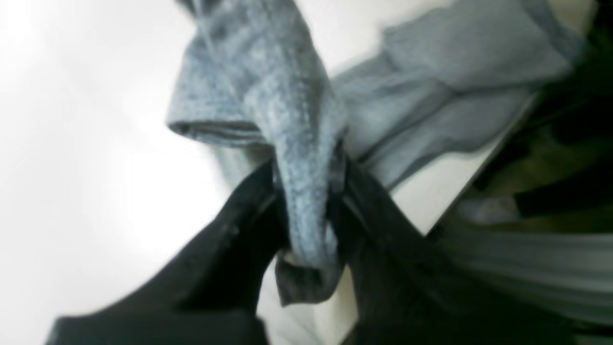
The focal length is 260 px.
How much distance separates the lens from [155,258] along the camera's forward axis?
0.744ft

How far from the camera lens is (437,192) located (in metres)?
0.280

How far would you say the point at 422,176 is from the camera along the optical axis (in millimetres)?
276

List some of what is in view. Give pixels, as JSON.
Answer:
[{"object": "t-shirt", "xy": [287, 120]}]
